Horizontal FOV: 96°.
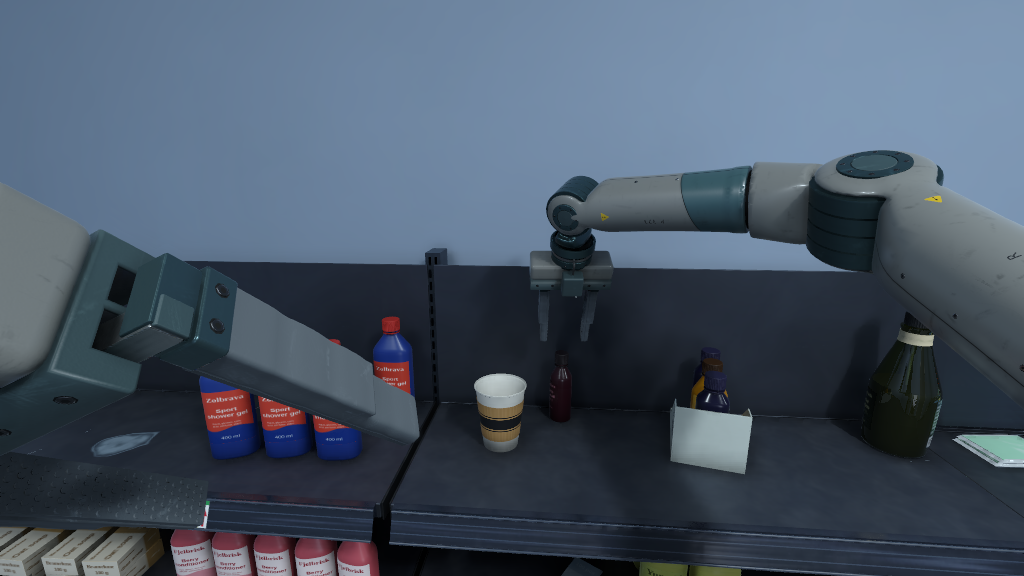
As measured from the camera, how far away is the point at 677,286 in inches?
34.25

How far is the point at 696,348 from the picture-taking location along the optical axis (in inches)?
35.24

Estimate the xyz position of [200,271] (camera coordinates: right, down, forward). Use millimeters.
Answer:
(-94, -5, 140)

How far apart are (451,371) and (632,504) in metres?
0.44

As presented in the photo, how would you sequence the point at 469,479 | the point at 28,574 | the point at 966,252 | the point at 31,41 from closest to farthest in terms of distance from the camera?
the point at 966,252, the point at 469,479, the point at 28,574, the point at 31,41

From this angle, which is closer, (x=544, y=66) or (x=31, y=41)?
(x=544, y=66)

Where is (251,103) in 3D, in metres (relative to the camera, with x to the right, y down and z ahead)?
(-0.533, -0.378, 0.944)

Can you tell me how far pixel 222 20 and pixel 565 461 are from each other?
1060 mm

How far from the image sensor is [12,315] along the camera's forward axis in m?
0.10

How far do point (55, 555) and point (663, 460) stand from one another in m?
1.05

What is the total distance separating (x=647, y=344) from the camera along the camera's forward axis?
0.90m

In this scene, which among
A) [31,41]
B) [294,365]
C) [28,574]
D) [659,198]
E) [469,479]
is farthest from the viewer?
[31,41]

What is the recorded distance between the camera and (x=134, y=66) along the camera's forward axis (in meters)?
0.95

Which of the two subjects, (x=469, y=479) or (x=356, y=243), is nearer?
(x=469, y=479)

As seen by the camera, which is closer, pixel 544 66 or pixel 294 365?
pixel 294 365

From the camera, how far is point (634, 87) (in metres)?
0.87

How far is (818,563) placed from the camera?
0.60m

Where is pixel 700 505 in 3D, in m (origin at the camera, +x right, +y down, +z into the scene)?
(0.271, 0.313, 0.664)

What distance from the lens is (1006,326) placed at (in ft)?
0.95

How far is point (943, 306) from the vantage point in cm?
33.1

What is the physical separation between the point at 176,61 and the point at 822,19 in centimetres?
123.9

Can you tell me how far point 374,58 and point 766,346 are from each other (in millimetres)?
941

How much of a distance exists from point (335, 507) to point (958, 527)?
0.86m
